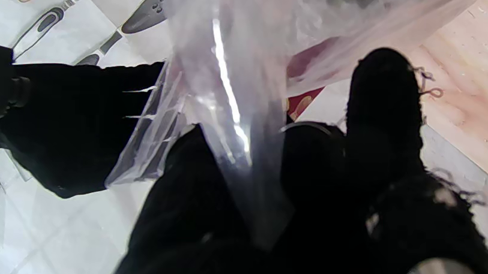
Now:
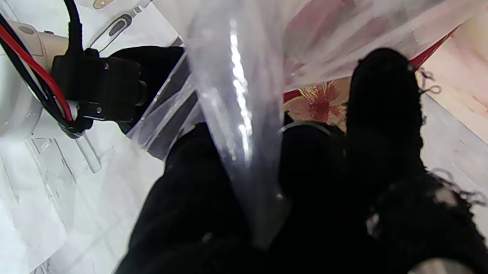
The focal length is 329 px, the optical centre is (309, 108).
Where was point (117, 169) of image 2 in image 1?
hidden
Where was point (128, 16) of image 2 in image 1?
[60, 9]
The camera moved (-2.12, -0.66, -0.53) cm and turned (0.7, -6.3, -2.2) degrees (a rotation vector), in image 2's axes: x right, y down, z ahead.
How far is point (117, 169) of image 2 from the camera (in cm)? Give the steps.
In image 1: hidden, so can't triangulate
Estimated depth ≈ 56.1 cm
